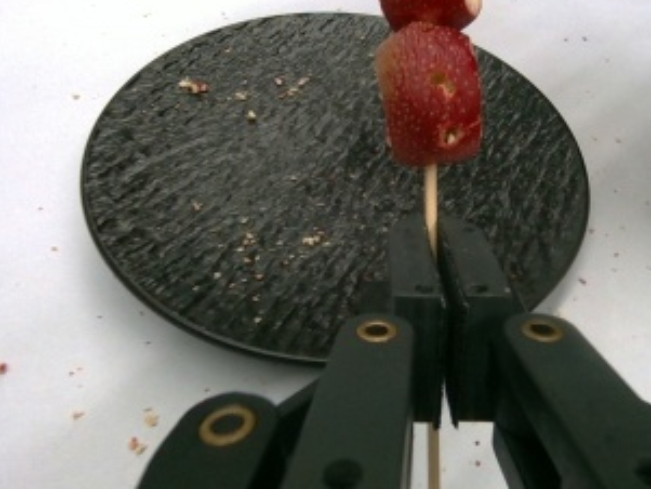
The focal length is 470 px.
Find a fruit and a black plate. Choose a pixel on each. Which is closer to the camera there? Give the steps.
Fruit: pixel (427, 68), depth: about 8.9 cm
Black plate: pixel (241, 208), depth: about 18.8 cm
Compare the depths: 8.9 < 18.8
Closer to the camera: fruit
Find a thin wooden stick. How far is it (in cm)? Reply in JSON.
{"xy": [433, 230], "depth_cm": 10.3}
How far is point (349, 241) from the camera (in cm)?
18.4
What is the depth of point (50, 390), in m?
0.15
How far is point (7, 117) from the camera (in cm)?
22.2
